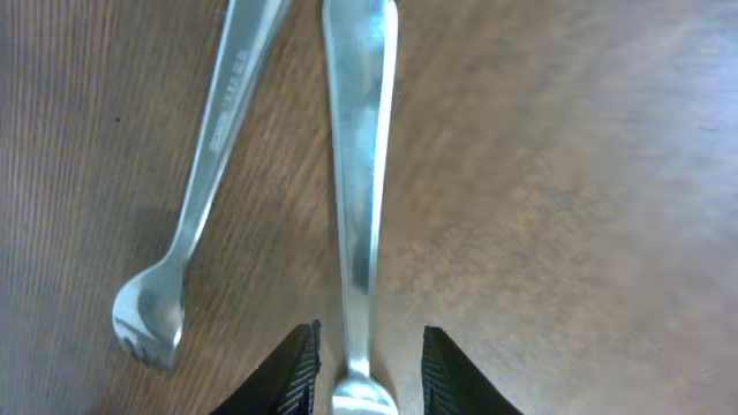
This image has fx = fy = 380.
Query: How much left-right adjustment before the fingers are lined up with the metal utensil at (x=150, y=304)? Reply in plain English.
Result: Close to 0.080 m to the left.
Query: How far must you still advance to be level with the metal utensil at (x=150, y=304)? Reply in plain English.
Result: 0.038 m.
